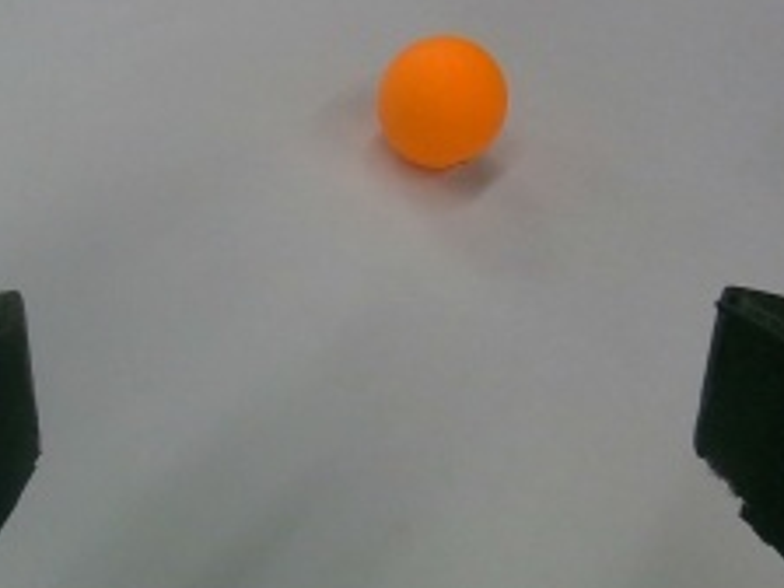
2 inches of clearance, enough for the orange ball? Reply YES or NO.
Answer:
YES
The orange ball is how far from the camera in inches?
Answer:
8.7 inches
